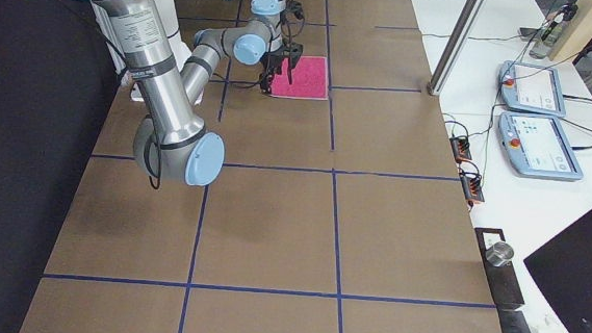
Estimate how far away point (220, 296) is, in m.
1.01
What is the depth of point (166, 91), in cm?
74.2
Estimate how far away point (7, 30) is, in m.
0.92
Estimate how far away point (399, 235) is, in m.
1.11
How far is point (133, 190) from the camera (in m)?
1.19
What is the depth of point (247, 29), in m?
1.01
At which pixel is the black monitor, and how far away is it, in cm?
(563, 267), 88.5 cm
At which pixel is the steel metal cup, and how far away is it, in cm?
(499, 253), 109.3 cm
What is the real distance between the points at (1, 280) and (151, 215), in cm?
41.2
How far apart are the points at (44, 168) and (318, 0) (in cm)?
139.2
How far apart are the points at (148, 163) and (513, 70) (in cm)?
160.0
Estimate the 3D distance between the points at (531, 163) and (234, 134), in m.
1.04
